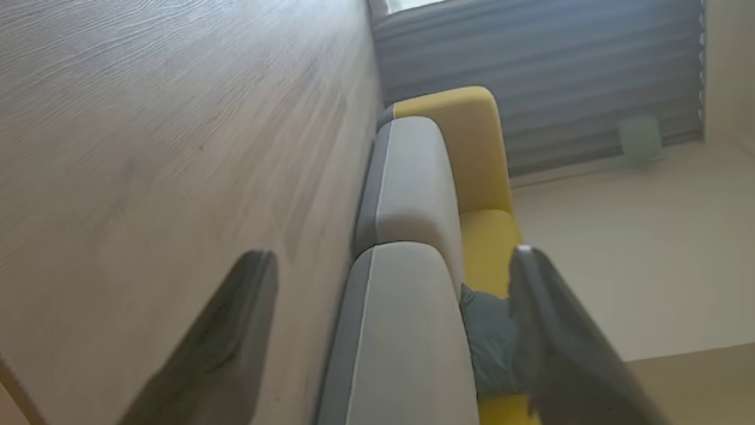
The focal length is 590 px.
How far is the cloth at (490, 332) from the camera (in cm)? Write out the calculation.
Physical size ≈ 36.5 cm
Endpoints: (483, 293), (502, 396)
Apparent size = √((502 - 483)² + (396 - 293)²) = 105 px
Depth = focal length × physical size / apparent size = 590 × 36.5 / 105 = 205.1 cm
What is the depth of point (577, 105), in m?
3.661
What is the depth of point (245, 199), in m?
1.239
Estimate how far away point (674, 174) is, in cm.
350.3
